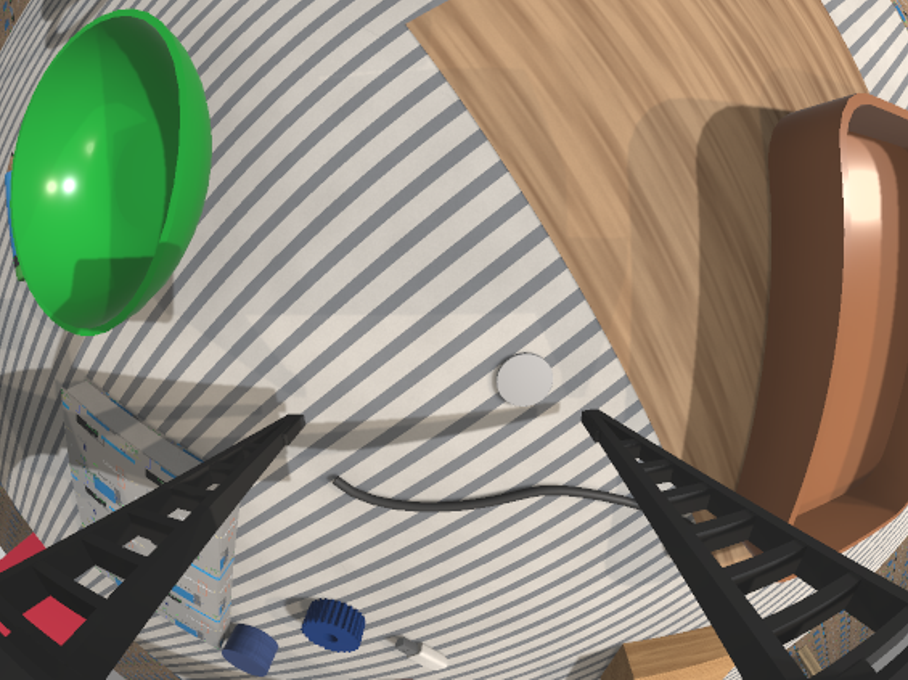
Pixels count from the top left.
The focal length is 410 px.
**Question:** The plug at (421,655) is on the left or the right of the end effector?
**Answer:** left

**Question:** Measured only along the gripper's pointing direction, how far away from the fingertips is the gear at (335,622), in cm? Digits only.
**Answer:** 0.5

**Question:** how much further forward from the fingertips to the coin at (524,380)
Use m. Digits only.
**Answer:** 0.011

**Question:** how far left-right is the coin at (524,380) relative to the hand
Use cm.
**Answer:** right 3.2

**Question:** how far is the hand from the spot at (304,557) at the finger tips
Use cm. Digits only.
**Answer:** 12.4

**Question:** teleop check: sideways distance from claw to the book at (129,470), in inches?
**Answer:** left 6.5

